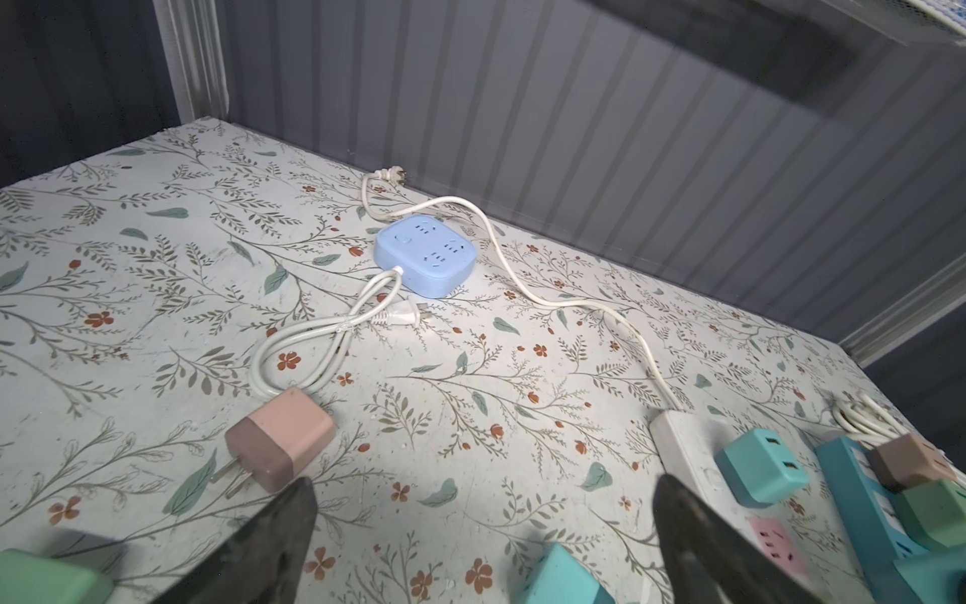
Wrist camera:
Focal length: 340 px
(1) Would the horizontal pixel coordinate of the centre be smaller than that of the teal plug at pixel <759, 466>?
Solution: yes
(2) Suppose a check flags an error unless the teal plug at pixel <759, 466> sits right of the gripper from the camera's view. Would the check pass?
Solution: yes
